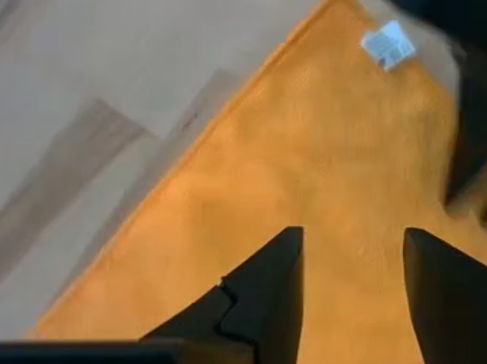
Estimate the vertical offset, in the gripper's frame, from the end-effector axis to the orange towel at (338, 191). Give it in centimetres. Down: 4.2 cm.
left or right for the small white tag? Right.
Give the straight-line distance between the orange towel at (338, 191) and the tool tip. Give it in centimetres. 14.0 cm.
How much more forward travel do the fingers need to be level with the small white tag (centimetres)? 17.5 cm.
